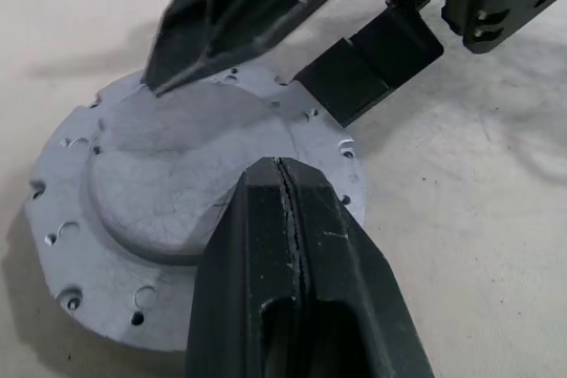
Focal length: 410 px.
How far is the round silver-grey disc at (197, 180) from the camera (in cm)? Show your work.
Physical size ≈ 8.6 cm
Opposite edges: (50, 286), (313, 98)
Apparent size = √((313 − 50)² + (286 − 98)²) = 323 px
Depth = focal length × physical size / apparent size = 410 × 8.6 / 323 = 10.9 cm
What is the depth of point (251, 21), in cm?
8.1
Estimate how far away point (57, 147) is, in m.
0.114
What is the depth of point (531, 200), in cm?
13.1
